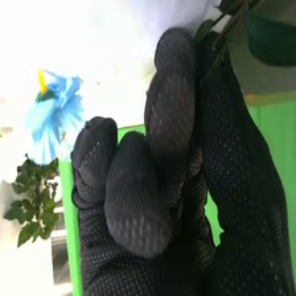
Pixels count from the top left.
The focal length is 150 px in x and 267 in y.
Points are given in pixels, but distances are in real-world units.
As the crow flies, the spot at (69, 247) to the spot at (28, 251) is 2.10 meters.
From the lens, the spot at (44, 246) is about 3.00 meters away.
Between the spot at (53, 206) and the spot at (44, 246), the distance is 0.79 meters.
